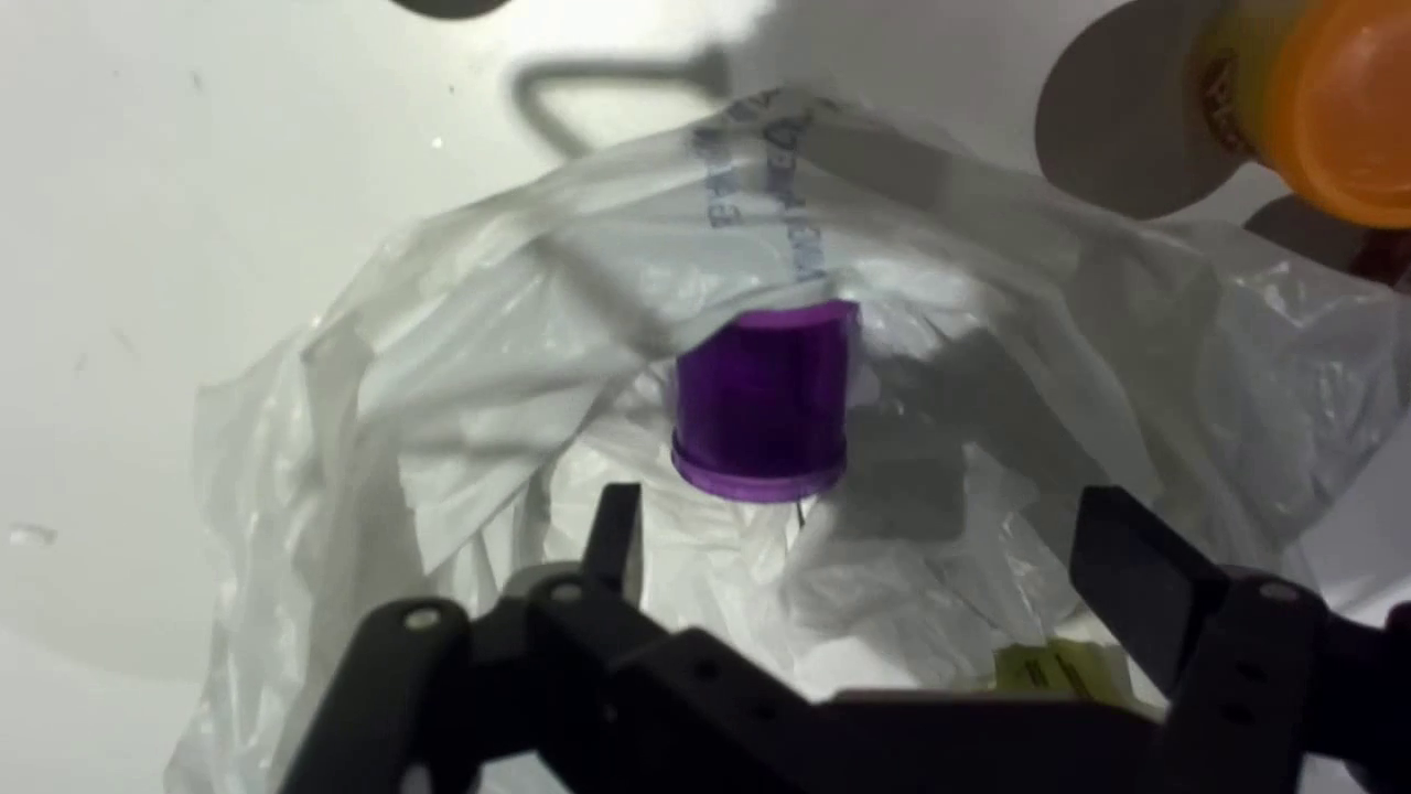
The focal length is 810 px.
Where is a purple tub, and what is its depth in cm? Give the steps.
Position in the image: (761, 408)
Opposite edges: (676, 396), (845, 403)
Size in the image = √((845 − 676)² + (403 − 396)²) = 169 px
Actual size ≈ 4.2 cm
Depth = focal length × actual size / size in the image = 810 × 4.2 / 169 = 20.1 cm
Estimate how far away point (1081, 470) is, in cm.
21.4
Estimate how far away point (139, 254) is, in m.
0.226
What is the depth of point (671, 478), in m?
0.237
